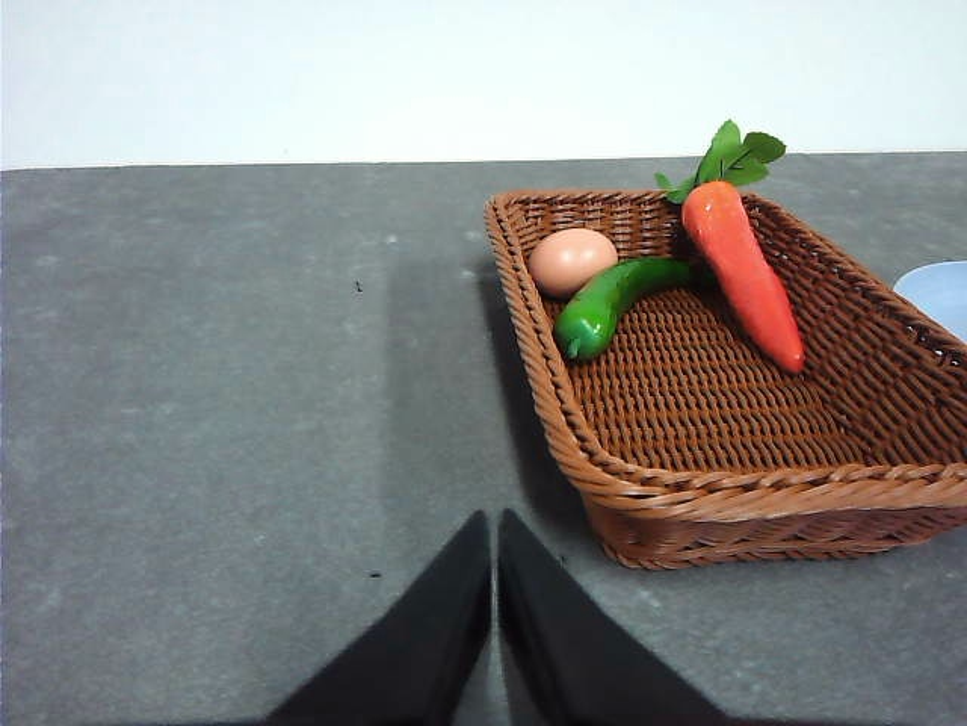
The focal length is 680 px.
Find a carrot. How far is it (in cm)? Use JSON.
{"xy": [713, 212], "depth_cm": 42.3}
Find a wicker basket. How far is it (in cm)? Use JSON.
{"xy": [703, 454], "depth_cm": 31.8}
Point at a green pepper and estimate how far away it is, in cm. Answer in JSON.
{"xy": [585, 324], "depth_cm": 35.7}
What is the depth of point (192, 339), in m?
0.407
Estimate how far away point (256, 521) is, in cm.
28.8
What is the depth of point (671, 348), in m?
0.395
